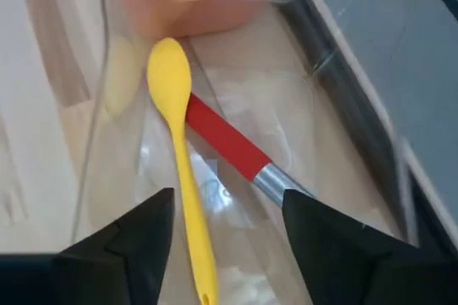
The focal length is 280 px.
How far off is the yellow spoon at x=180, y=160 from the hand's fingertips (inches)? No need to be exact. Reply in plain English. Answer: Distance is 4 inches.
Hey, is the red spoon at x=225, y=143 within 4.5 inches of your fingertips right now? Write 1 for yes and 0 for no. Answer: 1
